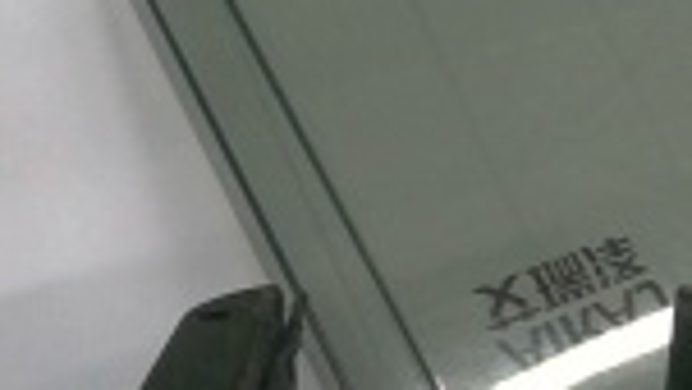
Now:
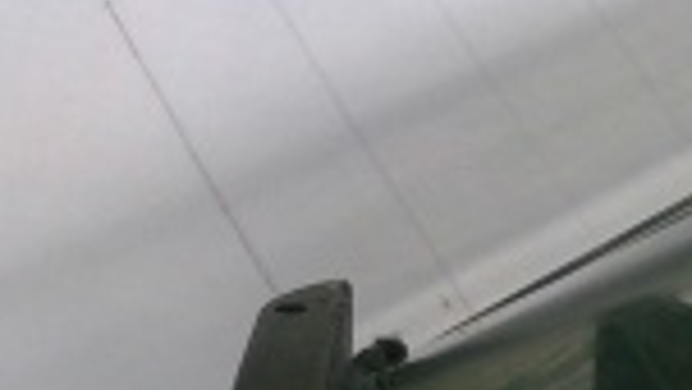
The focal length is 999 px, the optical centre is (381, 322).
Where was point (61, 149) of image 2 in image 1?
[127, 128]
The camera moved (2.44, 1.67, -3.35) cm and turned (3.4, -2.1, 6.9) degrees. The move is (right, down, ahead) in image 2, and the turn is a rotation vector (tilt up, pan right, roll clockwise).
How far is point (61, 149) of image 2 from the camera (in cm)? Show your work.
Same point in image 1: (127, 128)
Lens distortion: small
Corrected for the turn = (127, 128) rotated by (-3.4, 2.1, -6.9) degrees = (150, 219)
Parallax in x = 150 - 61 = 89 px
Pixels from centre = 150 - 381 = -231 px
Depth = (focal length * move right - pixels from centre * move ahead) / parallax = (999 * 2.44 - (-231) * (-3.35)) / 89 = (2437.56 - 773.85) / 89 = 1663.71 / 89 = 18.7 cm
